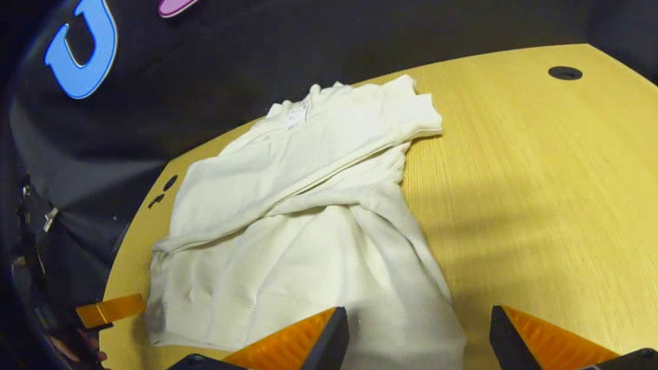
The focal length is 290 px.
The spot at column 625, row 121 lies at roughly 18.8 centimeters from the camera.
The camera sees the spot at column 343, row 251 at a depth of 24.9 centimeters.
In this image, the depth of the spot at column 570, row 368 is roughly 5.0 centimeters.
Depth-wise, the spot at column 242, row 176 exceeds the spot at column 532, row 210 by 24.5 centimeters.
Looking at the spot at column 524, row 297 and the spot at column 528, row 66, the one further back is the spot at column 528, row 66.
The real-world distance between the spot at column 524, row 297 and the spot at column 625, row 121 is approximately 28.5 centimeters.
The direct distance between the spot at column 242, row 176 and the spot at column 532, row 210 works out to 39.9 centimeters.
